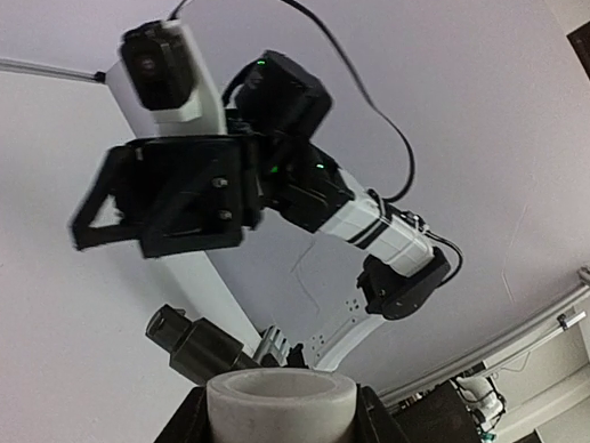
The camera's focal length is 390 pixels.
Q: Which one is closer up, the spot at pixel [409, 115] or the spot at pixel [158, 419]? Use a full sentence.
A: For the spot at pixel [409, 115] versus the spot at pixel [158, 419], closer to the camera is the spot at pixel [158, 419].
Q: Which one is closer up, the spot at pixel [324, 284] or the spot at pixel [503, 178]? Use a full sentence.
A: For the spot at pixel [324, 284] versus the spot at pixel [503, 178], closer to the camera is the spot at pixel [503, 178].
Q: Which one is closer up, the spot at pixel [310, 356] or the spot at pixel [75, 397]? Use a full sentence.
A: For the spot at pixel [310, 356] versus the spot at pixel [75, 397], closer to the camera is the spot at pixel [75, 397].
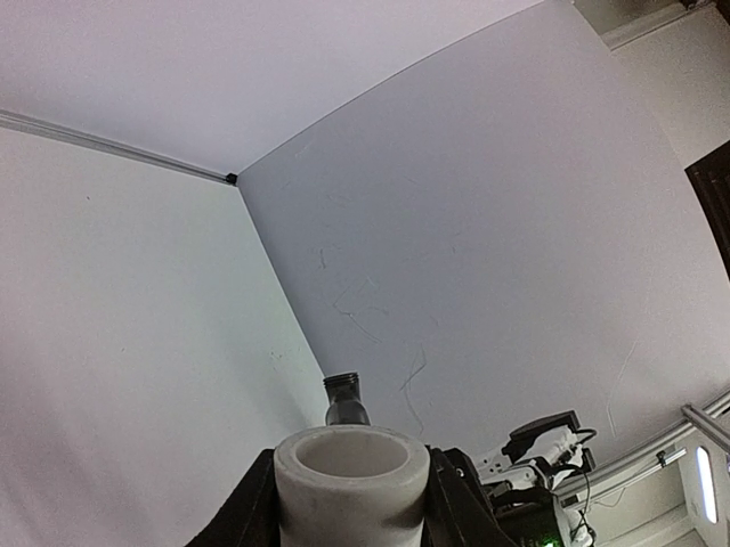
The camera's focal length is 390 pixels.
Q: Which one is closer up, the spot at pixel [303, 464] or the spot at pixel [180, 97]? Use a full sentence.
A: For the spot at pixel [303, 464] versus the spot at pixel [180, 97], closer to the camera is the spot at pixel [303, 464].
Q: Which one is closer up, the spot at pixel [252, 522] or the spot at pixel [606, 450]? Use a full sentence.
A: For the spot at pixel [252, 522] versus the spot at pixel [606, 450], closer to the camera is the spot at pixel [252, 522].
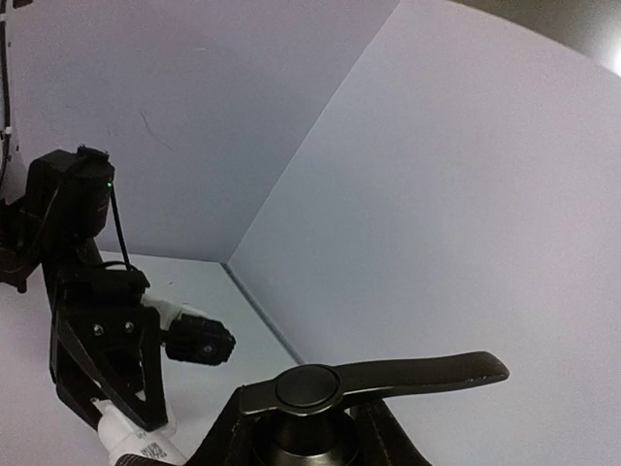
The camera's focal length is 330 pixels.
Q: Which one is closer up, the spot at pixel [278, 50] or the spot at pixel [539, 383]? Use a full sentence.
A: For the spot at pixel [278, 50] versus the spot at pixel [539, 383], closer to the camera is the spot at pixel [539, 383].
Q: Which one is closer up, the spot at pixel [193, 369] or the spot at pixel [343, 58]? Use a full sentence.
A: For the spot at pixel [193, 369] versus the spot at pixel [343, 58], closer to the camera is the spot at pixel [193, 369].
